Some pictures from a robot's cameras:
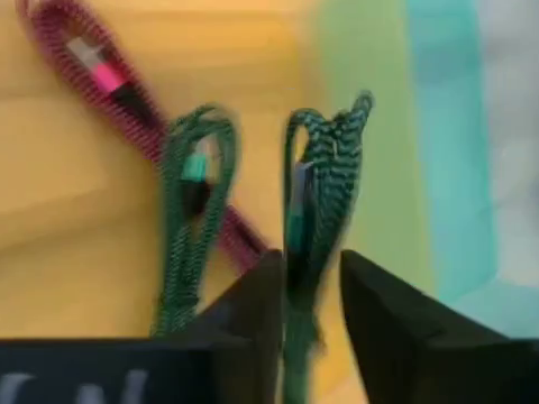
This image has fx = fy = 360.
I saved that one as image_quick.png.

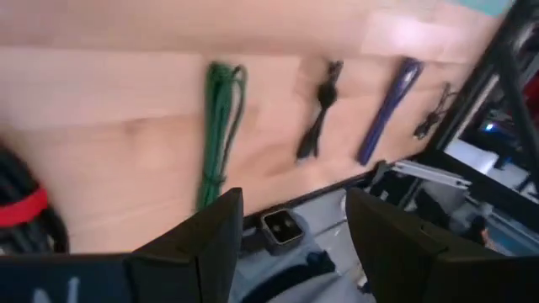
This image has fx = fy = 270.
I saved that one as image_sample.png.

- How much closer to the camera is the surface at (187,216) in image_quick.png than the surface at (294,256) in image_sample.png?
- 20.2 centimetres.
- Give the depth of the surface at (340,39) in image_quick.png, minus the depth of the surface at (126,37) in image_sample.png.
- 6.5 centimetres.
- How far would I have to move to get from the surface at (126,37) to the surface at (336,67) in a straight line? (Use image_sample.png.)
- 19.3 centimetres.
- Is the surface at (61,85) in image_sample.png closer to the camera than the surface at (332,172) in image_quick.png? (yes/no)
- No.
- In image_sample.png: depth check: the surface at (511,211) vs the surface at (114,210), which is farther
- The surface at (511,211).
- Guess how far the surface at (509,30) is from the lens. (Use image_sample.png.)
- 44.7 centimetres.
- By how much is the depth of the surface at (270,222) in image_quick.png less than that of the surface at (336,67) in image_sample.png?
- 7.0 centimetres.
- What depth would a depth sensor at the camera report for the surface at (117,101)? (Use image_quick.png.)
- 15.4 centimetres.
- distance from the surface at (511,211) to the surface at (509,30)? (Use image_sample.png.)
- 31.3 centimetres.
